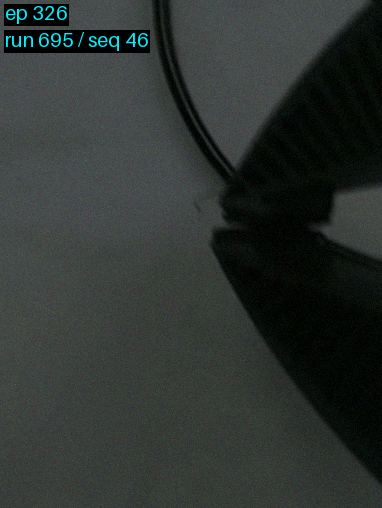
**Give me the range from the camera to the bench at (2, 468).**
0.156 m

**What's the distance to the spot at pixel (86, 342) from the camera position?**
0.154 m

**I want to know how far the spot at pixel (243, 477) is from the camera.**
0.154 m

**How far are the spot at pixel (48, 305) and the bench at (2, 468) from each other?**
0.035 m

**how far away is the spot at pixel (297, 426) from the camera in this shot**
0.153 m

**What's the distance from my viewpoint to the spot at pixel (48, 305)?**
0.154 m

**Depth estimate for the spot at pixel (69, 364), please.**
0.154 m

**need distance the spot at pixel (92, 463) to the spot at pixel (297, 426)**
0.043 m

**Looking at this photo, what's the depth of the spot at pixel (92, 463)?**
0.155 m

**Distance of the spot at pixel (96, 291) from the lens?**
0.154 m

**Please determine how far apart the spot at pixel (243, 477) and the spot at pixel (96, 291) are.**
0.048 m

